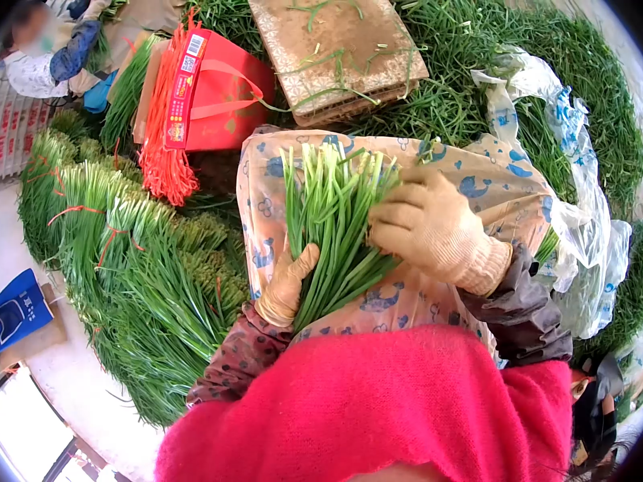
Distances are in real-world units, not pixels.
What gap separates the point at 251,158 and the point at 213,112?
0.217 metres

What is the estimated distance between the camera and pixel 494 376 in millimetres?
166

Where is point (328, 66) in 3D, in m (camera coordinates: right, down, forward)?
(0.017, -0.387, 0.446)

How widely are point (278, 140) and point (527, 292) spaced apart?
0.394 m

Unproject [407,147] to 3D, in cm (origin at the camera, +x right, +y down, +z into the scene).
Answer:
(15.2, -16.6, 39.6)

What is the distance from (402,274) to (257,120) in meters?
0.647

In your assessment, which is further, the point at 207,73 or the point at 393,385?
the point at 207,73

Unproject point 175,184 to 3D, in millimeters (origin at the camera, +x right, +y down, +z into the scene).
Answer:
(-314, -122, 453)

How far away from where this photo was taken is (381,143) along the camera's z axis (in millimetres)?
387

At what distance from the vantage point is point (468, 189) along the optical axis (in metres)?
0.371

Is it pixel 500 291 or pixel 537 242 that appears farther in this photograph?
pixel 537 242

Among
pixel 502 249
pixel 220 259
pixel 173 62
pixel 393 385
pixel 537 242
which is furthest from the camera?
pixel 220 259

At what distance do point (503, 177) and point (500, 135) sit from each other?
0.245 metres

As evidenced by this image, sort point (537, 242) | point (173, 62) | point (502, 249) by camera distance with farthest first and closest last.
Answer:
point (173, 62)
point (537, 242)
point (502, 249)

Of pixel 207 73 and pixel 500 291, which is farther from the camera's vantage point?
pixel 207 73

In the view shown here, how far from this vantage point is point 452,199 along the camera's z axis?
0.671 feet

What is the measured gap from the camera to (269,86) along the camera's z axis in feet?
2.084

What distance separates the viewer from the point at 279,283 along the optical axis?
1.004ft

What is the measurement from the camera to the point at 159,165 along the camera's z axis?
424 millimetres

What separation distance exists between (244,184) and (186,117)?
0.764ft

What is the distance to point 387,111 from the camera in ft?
1.936

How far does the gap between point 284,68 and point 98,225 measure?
0.616 m

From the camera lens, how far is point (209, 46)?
355 millimetres
